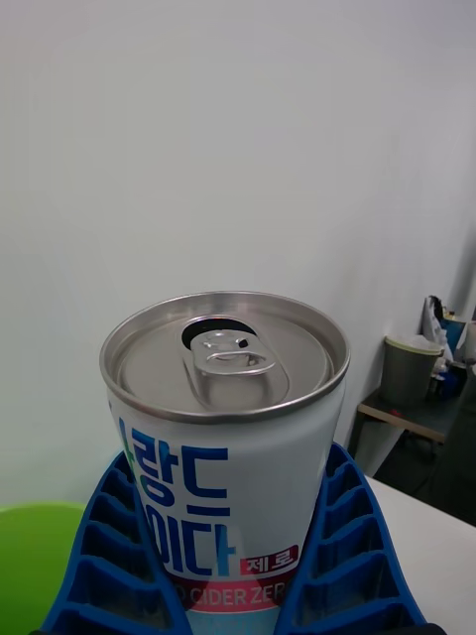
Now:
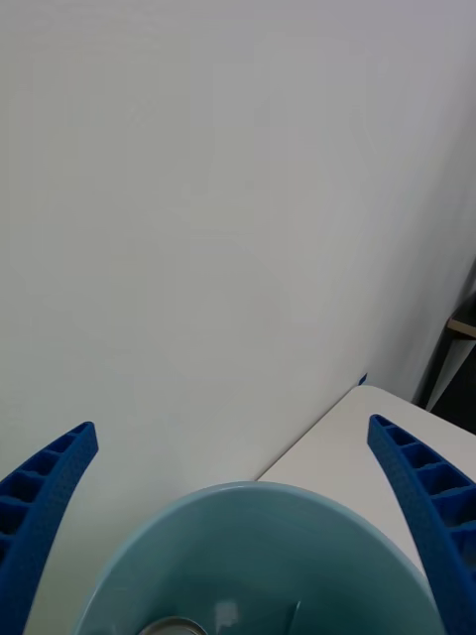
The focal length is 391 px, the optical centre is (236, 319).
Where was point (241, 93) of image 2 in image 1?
[193, 249]
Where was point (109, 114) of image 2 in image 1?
[137, 258]
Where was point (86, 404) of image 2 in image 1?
[104, 393]
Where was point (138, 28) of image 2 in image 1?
[152, 227]
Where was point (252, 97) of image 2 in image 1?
[198, 251]
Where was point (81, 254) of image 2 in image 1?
[116, 314]
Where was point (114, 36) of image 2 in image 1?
[143, 231]
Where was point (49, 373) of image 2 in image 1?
[92, 370]
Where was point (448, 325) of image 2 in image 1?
[359, 408]
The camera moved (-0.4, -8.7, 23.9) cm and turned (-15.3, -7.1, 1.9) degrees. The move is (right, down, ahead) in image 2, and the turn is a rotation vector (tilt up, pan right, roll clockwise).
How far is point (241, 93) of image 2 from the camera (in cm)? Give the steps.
In image 1: (193, 249)
Lens distortion: small
Corrected for the turn = (193, 249) rotated by (15.3, 7.1, -1.9) degrees = (236, 135)
Parallax in y = 135 - 93 = 42 px
Pixels from centre = 135 - 319 = -184 px
Depth = (focal length * move down - pixels from centre * move ahead) / parallax = (391 * (-8.7) - (-184) * 23.9) / 42 = (-3401.7 - (-4397.6)) / 42 = 995.9 / 42 = 23.7 cm
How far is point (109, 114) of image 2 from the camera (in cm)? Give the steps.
In image 1: (137, 258)
Lens distortion: small
Corrected for the turn = (137, 258) rotated by (15.3, 7.1, -1.9) degrees = (178, 149)
Parallax in x = 178 - 109 = 69 px
Pixels from centre = 178 - 236 = -58 px
Depth = (focal length * move right - pixels from centre * move ahead) / parallax = (391 * (-0.4) - (-58) * 23.9) / 69 = (-156.4 - (-1386.2)) / 69 = 1229.8 / 69 = 17.8 cm
